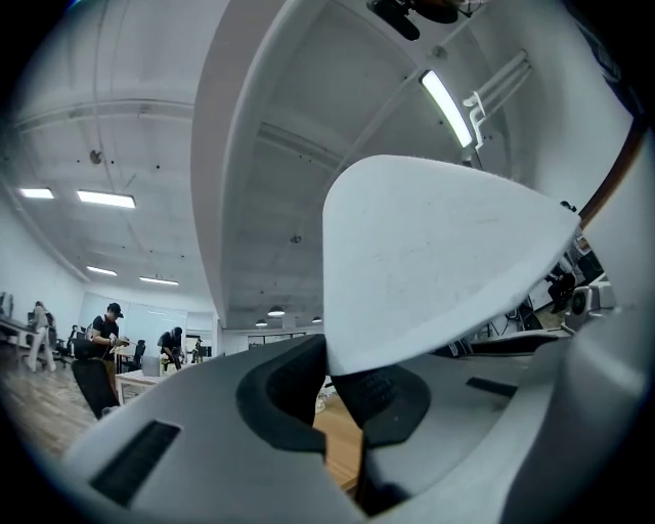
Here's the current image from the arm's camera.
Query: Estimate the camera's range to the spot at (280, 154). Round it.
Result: 2.1m.
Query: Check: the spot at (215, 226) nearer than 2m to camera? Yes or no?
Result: Yes.
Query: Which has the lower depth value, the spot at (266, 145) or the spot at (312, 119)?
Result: The spot at (312, 119).
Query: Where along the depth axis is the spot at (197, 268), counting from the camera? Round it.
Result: 4.4m.
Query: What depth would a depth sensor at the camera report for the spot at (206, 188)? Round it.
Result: 0.9m.
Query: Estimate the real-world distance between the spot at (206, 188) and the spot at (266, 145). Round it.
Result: 1.5m.
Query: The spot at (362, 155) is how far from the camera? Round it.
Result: 2.2m.
